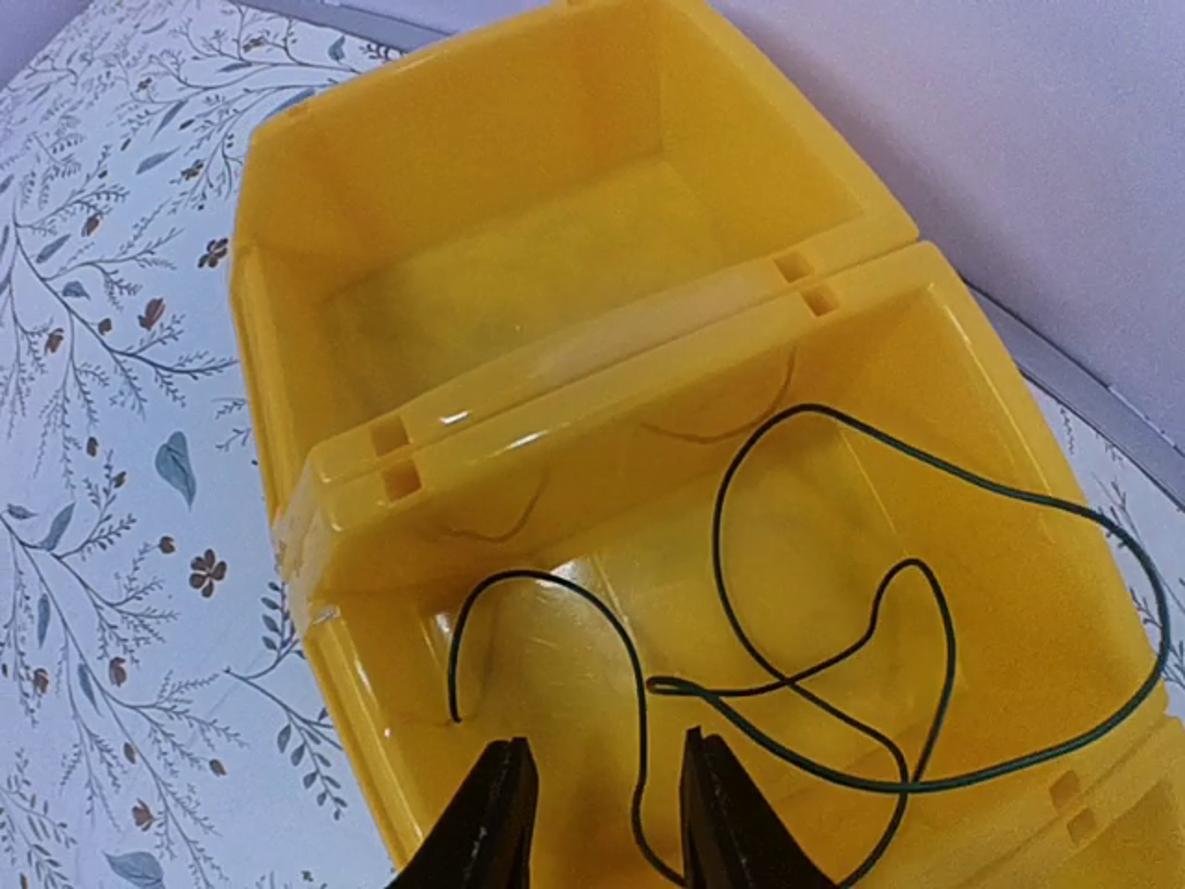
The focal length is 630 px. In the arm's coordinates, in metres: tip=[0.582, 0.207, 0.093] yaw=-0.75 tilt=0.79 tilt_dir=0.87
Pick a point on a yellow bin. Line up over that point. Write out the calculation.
Yellow bin: at (610, 352)
Spot straight below the gripper: (618, 720)
Offset right in the image ≈ 0.003 m
Offset up in the image ≈ 0.073 m
Image right, in the arm's axes = (cos(yaw), sin(yaw)) = (cos(-0.75), sin(-0.75)) = (0.732, -0.682)
Image up, in the arm's axes = (-sin(yaw), cos(yaw)) = (0.682, 0.732)
Move = offset right × image right + offset up × image up = 0.003 × (0.732, -0.682) + 0.073 × (0.682, 0.732) = (0.052, 0.051) m
Goal = tip + move = (0.582, 0.207) + (0.052, 0.051) = (0.634, 0.258) m
Length of the move = √(0.052² + 0.051²) = 0.073 m
Already lined up (within 0.02 m)? 0.073 ≥ 0.02, so no
